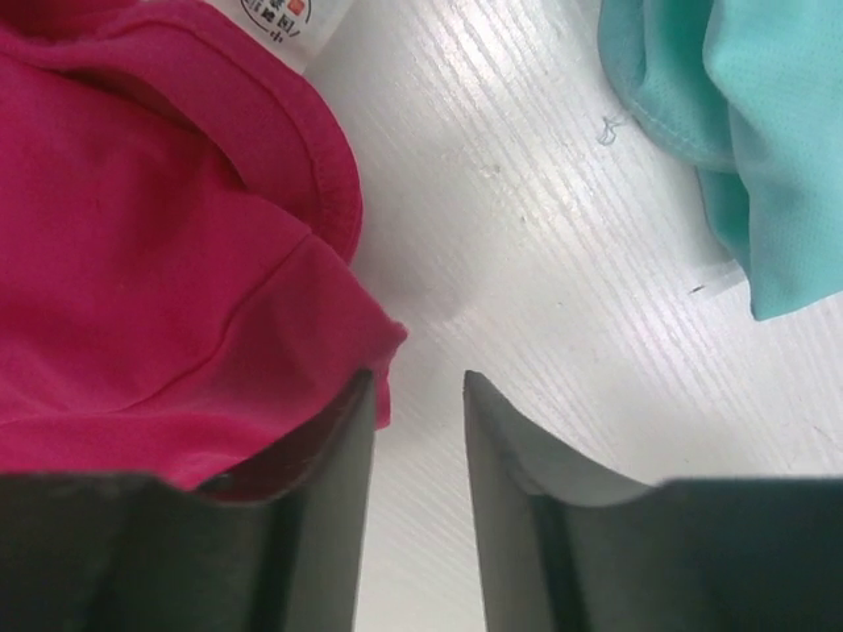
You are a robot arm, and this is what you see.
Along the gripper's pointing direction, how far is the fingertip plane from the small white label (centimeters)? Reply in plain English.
The forward offset of the small white label from the gripper's fingertips along the gripper's pointing direction is 4.4 cm.
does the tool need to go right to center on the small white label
No
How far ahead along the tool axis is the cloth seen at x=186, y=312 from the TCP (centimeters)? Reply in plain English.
Ignoring sideways offset, the cloth seen at x=186, y=312 is ahead of the fingertips along the tool axis by 0.6 cm.
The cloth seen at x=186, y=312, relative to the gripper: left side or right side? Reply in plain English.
To line up with the cloth seen at x=186, y=312, the gripper must shift left.
